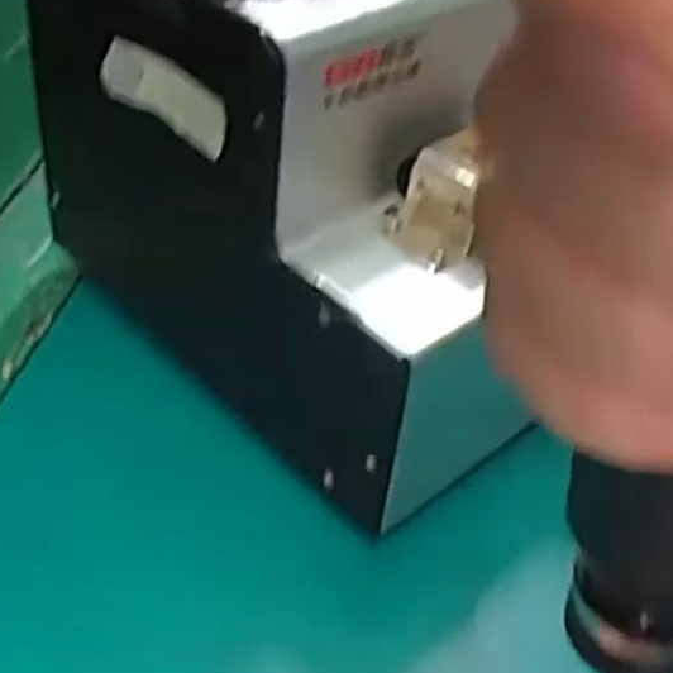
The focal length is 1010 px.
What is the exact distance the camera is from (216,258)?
303 millimetres

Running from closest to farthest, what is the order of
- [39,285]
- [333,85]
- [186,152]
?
[333,85] → [186,152] → [39,285]

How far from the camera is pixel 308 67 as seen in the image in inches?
10.08

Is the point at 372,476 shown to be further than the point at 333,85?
Yes

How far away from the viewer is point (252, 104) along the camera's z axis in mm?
262

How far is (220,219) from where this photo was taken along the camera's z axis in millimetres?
291

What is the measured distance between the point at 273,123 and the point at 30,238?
0.18 meters

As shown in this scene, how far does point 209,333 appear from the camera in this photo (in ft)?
1.08

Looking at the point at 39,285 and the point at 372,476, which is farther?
the point at 39,285

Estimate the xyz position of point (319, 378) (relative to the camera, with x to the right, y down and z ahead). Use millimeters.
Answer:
(-5, 12, 294)

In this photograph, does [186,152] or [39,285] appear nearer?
[186,152]

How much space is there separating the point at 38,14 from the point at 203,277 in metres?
0.11

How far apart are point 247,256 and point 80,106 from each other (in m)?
0.09

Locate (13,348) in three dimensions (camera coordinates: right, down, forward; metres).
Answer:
(-0.118, 0.004, 0.370)

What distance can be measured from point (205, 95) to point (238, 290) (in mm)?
60

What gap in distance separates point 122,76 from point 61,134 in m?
0.06

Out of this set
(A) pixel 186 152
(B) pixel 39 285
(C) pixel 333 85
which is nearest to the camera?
(C) pixel 333 85

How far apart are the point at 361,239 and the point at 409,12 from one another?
65mm

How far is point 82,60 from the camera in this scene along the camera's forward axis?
12.63 inches

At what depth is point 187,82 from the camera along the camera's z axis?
0.28m

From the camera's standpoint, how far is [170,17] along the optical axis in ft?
0.90

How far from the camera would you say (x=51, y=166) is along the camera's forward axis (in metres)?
0.37

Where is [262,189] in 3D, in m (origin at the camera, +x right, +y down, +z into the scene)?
(-0.020, -0.040, 0.272)
